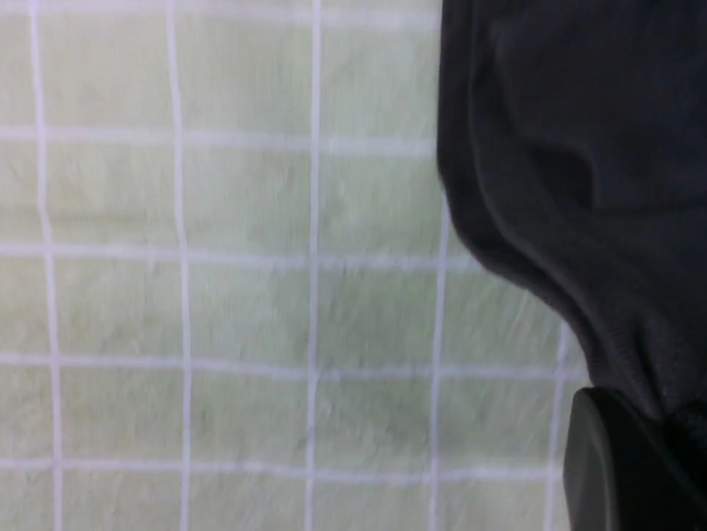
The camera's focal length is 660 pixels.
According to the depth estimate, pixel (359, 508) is 26.2 cm from the camera.
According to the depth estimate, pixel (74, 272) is 24.4 cm from the camera.
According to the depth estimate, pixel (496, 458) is 26.0 cm from the camera.
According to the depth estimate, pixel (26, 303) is 24.6 cm from the camera.
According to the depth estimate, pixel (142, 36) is 22.8 cm from the camera.
